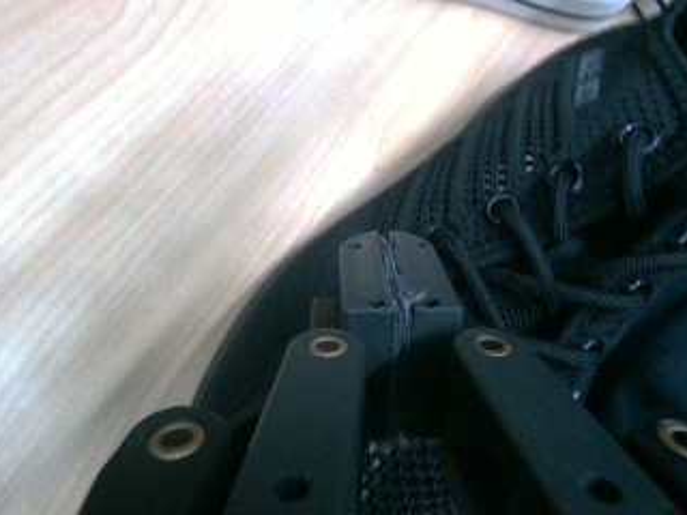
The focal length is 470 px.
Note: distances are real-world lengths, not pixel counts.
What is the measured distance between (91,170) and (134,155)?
1.7 centimetres

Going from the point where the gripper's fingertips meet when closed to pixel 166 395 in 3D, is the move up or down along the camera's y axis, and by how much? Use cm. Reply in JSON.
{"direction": "down", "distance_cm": 4.1}

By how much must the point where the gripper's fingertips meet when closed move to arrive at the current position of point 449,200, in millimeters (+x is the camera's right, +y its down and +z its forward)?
(32, -29, 64)

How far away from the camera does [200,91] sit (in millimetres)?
198

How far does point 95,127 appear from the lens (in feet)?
0.60

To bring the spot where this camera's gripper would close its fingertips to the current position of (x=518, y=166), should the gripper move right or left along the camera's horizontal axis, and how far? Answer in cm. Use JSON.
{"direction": "right", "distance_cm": 5.9}

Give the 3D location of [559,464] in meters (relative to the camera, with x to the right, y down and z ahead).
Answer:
(0.024, 0.023, 0.052)

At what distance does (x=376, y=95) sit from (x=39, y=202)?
0.482 ft

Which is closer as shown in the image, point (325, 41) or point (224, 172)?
point (224, 172)

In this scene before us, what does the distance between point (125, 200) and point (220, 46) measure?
0.08 m

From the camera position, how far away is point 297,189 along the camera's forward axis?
0.642 ft

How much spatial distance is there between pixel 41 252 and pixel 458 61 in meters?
0.20

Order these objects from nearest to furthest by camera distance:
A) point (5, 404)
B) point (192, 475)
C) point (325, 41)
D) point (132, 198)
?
1. point (192, 475)
2. point (5, 404)
3. point (132, 198)
4. point (325, 41)

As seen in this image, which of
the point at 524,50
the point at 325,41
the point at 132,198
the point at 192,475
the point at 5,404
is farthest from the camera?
the point at 524,50

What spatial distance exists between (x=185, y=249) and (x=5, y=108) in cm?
8.9

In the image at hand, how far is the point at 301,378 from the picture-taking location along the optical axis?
0.219ft

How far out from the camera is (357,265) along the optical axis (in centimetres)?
9.6

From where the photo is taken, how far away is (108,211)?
176 mm

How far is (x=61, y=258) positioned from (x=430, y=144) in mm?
160

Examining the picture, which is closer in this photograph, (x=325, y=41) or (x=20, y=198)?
(x=20, y=198)

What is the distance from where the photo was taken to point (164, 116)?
19.1cm

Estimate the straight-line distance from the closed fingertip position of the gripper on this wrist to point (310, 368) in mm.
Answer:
47

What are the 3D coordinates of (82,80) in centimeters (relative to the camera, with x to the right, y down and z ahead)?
(-10.6, -7.2, 18.7)

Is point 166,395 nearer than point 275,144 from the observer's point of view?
Yes

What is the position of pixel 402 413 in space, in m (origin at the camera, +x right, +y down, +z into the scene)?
(0.011, 0.030, 0.088)

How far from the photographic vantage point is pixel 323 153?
0.20 m

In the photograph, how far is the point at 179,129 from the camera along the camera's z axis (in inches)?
7.53
